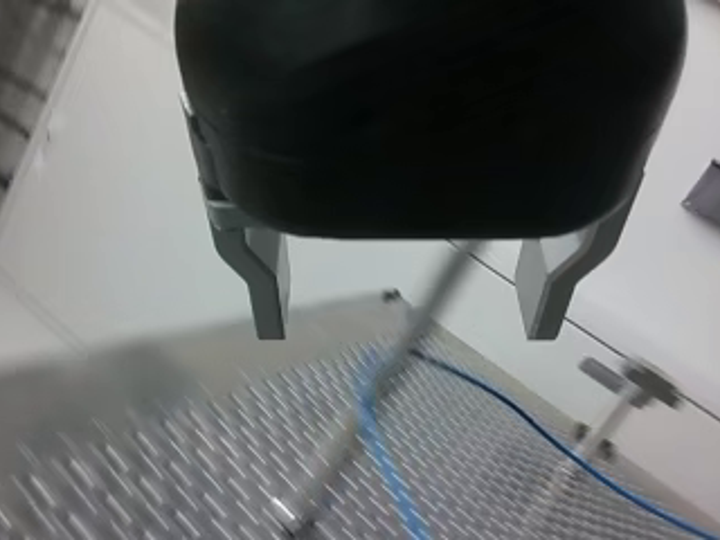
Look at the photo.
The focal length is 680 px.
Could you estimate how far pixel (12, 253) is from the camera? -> 1613 mm
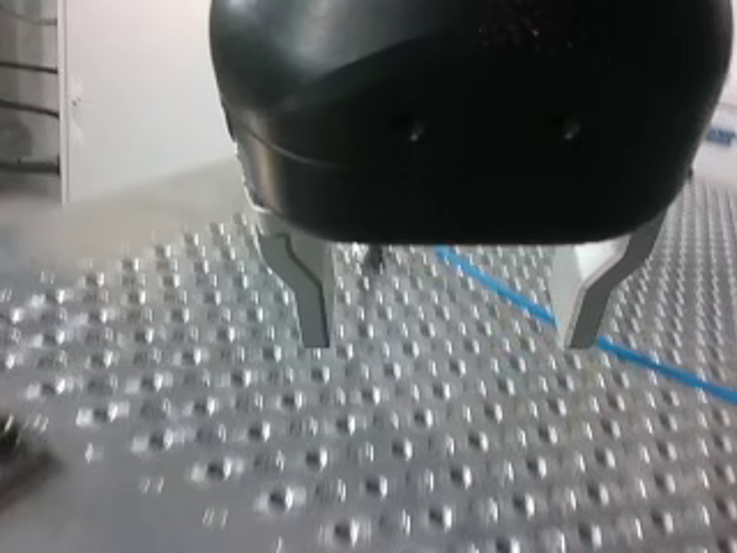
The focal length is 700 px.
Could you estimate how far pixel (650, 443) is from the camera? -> 248 mm
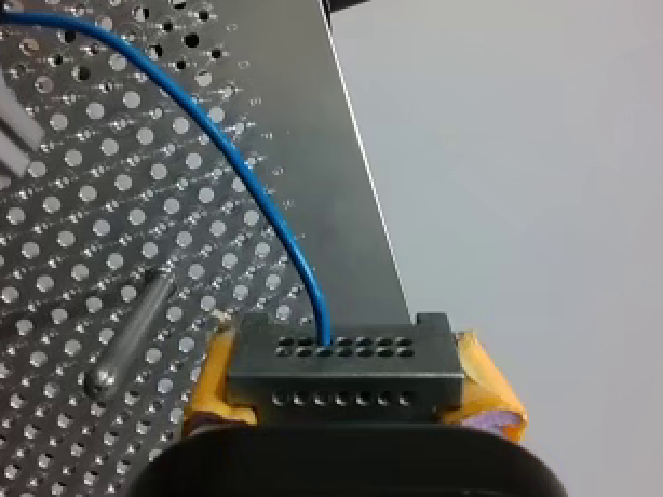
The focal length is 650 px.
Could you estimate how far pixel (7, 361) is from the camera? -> 370 mm
